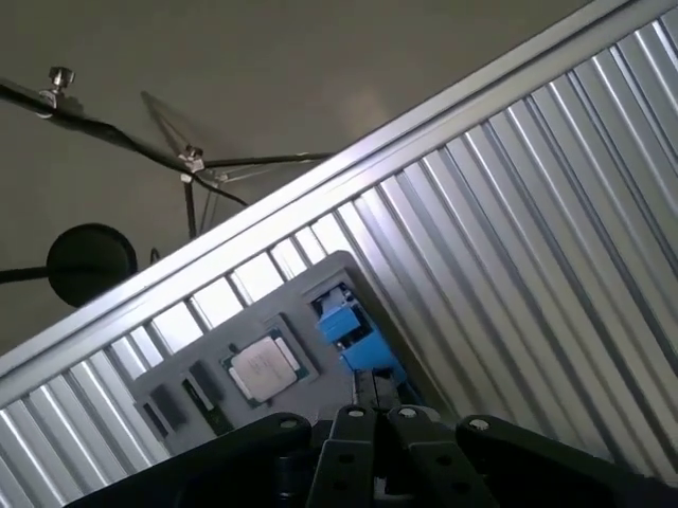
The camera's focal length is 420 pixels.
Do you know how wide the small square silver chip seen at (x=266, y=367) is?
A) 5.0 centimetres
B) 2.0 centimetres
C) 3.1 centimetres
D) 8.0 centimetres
A)
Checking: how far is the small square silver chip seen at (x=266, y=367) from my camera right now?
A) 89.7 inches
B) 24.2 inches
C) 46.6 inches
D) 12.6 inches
D)
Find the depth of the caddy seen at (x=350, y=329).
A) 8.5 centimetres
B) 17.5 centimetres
B)
